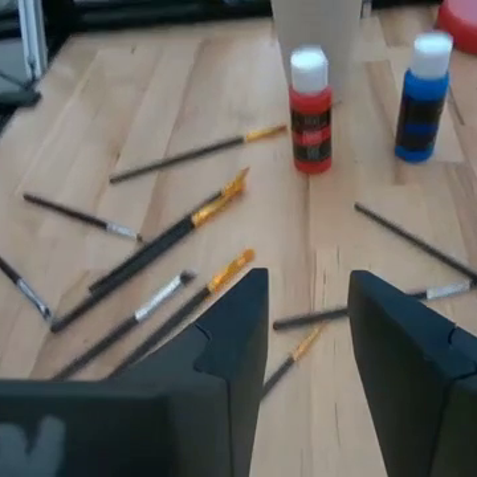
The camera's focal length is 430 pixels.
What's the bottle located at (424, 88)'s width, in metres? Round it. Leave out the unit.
0.03
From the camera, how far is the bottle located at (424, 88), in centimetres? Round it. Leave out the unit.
32
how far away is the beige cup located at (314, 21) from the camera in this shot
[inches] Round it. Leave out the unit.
14
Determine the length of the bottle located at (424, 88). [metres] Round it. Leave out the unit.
0.10
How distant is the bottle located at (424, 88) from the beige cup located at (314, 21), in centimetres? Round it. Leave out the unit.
11
